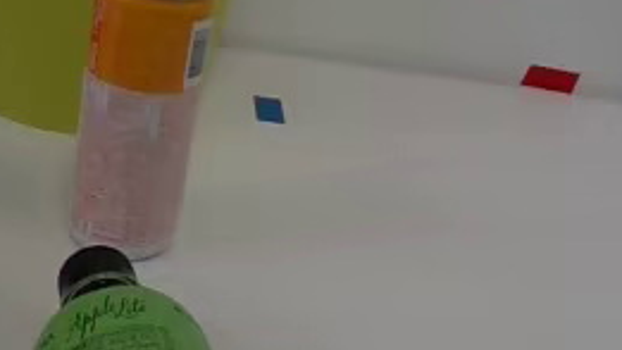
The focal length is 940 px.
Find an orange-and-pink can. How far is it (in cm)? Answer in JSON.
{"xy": [151, 34], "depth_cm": 38.4}
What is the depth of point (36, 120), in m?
0.540
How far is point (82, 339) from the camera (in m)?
0.297
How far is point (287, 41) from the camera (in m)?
0.711
